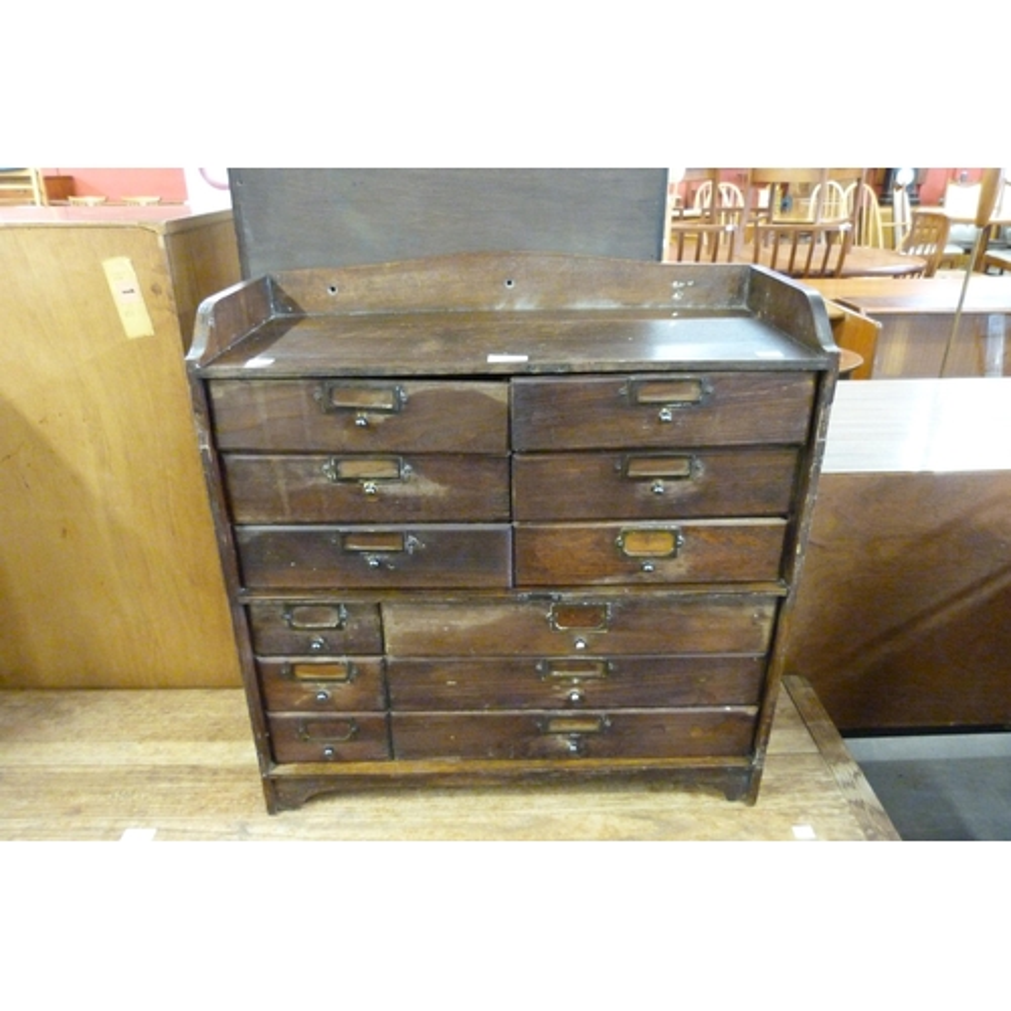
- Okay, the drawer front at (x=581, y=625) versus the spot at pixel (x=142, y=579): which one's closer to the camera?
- The drawer front at (x=581, y=625).
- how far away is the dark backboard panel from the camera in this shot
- 122 cm.
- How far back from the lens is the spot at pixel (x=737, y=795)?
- 122 cm.
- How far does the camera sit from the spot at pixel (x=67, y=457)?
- 126 cm.
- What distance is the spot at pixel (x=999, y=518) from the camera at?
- 131 cm.
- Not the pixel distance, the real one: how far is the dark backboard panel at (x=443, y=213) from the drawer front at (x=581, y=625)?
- 49 cm.
